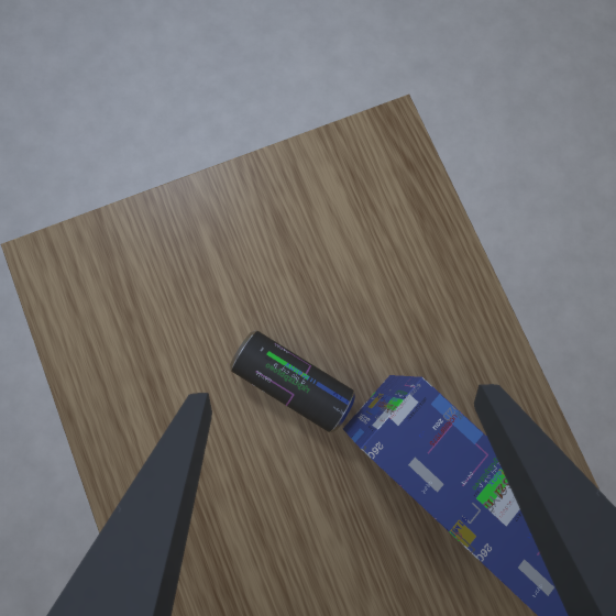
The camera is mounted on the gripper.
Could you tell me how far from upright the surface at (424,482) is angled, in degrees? 90°.
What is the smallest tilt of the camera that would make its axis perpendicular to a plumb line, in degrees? 82°.
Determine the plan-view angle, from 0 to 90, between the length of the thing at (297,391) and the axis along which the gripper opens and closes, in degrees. 33°.
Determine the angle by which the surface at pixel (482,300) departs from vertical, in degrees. 90°.
